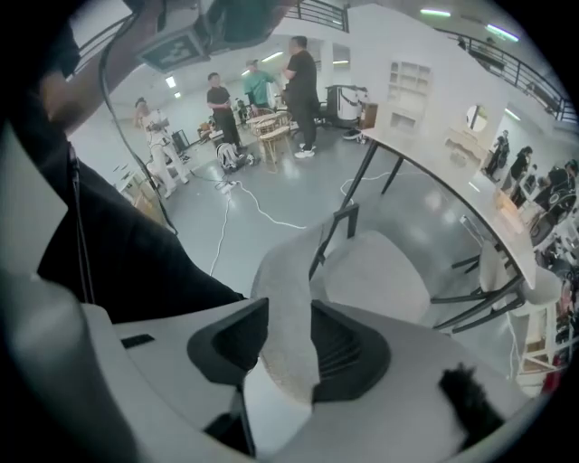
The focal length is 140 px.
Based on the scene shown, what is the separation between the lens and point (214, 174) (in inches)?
85.24

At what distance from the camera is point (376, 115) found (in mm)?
2537

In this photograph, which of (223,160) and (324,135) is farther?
(324,135)

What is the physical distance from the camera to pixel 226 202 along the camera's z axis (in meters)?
1.600

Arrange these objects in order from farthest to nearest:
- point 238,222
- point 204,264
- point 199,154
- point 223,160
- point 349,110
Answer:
point 199,154, point 349,110, point 223,160, point 238,222, point 204,264

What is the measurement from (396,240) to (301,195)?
3.418 ft

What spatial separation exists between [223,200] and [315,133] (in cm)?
170.6

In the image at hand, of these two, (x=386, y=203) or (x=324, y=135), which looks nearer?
(x=386, y=203)

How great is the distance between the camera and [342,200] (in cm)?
136.2

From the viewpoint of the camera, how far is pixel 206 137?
5.404m

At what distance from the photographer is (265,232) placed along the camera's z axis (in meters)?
1.236

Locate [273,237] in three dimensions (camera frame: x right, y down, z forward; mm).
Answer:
(-143, 56, 1196)

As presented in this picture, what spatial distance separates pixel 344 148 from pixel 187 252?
110.36 inches

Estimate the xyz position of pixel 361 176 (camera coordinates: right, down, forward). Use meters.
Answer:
(0.513, -0.390, 0.875)

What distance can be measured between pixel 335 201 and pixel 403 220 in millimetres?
722

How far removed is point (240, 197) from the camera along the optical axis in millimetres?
1606

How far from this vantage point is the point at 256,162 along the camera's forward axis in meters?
2.103

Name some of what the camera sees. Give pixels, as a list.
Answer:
- curved backrest (288, 272)
